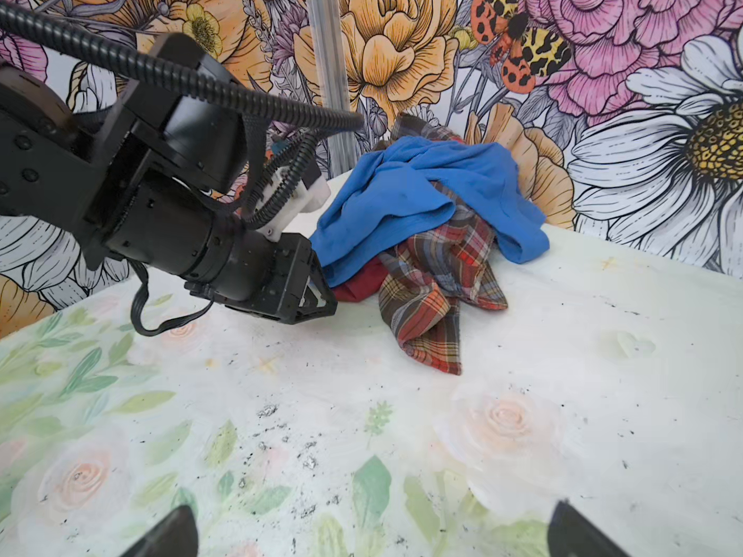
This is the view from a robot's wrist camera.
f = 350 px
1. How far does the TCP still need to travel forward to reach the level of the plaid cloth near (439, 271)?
29.6 centimetres.
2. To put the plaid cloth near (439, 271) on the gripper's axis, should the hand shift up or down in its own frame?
Down.
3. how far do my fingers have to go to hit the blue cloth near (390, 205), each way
Right: 2.6 centimetres, up: 1.6 centimetres, forward: 35.3 centimetres.
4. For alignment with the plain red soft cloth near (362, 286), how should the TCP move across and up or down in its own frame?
Left: 0.7 centimetres, down: 7.1 centimetres.
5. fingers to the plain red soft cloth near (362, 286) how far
34.7 centimetres.
